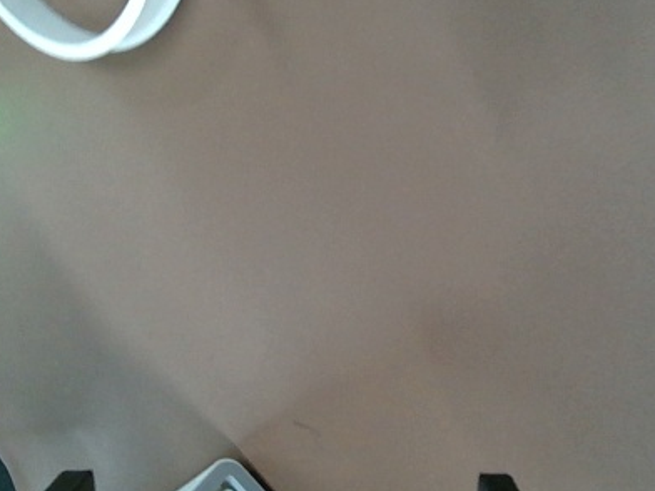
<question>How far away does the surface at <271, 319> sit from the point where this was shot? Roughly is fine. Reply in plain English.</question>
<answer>Close to 37 centimeters.</answer>
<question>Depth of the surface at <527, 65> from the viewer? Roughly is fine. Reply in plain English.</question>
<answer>Close to 24 centimeters.</answer>
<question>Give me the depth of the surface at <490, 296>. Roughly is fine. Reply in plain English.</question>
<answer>Around 29 centimeters.</answer>
